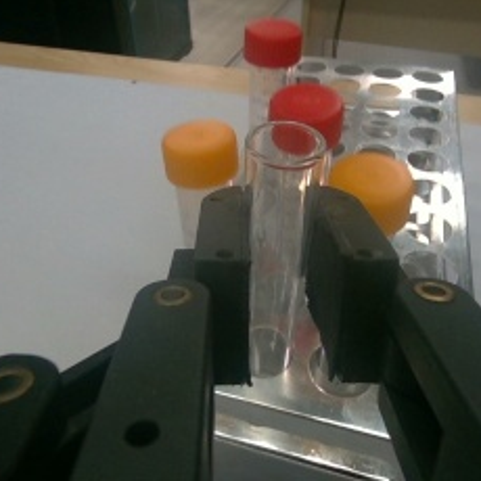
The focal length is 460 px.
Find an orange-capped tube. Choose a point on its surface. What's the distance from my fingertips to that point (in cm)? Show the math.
Where the fingertips would meet: pixel (280, 256), depth ~ 11.2 cm
Orange-capped tube: pixel (369, 174), depth ~ 10.6 cm
Forward = object depth - fingertip depth = 10.6 - 11.2 = -0.6 cm
Right of the fingertips ~ 2.0 cm
Down from the fingertips ~ -1.9 cm
Total distance = sqrt(forward**2 + right**2 + down**2) = sqrt((-0.6)**2 + 2.0**2 + (-1.9)**2) = 2.8 cm
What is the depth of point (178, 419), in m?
0.051
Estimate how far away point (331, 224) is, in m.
0.085
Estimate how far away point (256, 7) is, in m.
2.801
